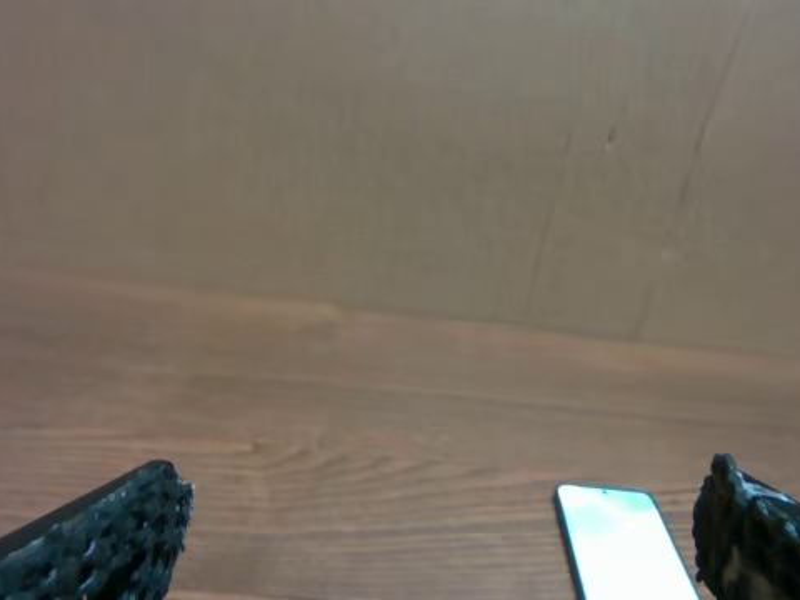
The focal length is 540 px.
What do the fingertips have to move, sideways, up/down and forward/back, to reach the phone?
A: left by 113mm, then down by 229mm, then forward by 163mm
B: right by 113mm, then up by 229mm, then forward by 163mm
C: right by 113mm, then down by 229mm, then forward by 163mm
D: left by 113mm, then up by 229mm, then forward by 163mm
C
